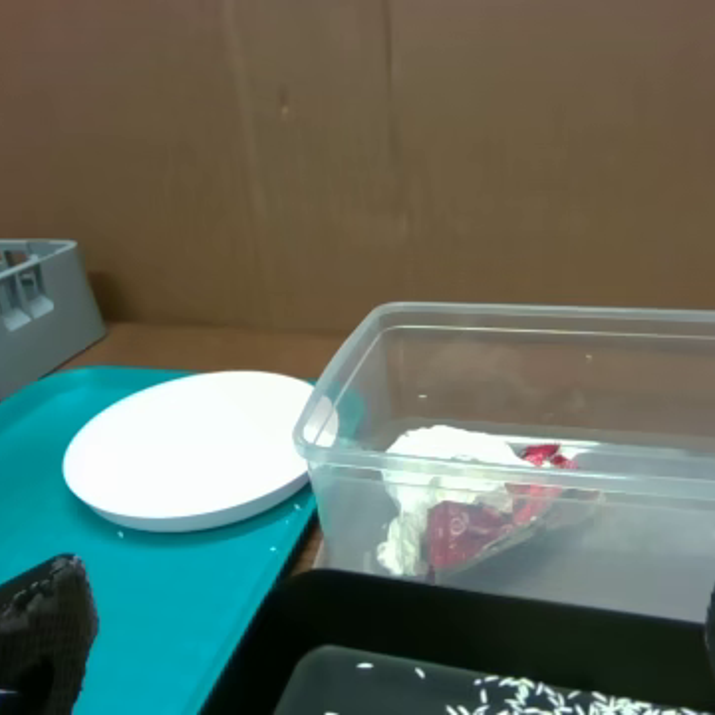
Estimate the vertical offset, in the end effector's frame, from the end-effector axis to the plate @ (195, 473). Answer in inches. down: 7 in
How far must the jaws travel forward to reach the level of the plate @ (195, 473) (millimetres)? approximately 292 mm
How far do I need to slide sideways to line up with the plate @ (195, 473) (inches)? left: 5 in
